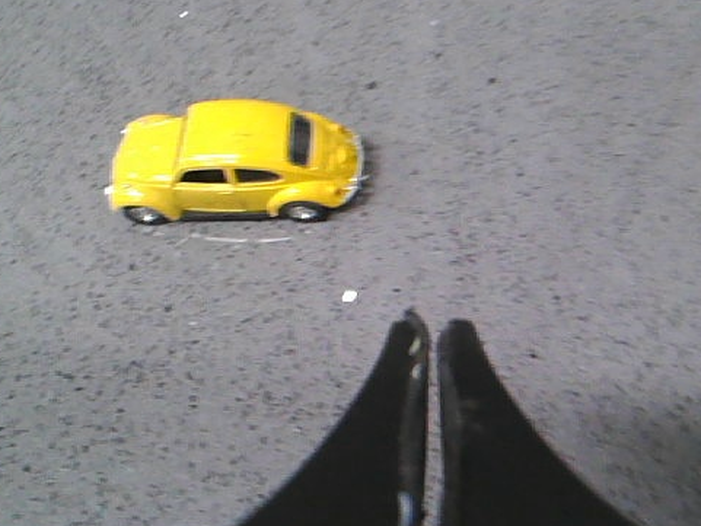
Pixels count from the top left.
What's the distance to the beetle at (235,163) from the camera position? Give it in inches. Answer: around 11.5 in
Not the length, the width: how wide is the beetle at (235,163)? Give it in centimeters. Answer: around 5.0 cm
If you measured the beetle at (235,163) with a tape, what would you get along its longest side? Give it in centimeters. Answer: around 10.7 cm
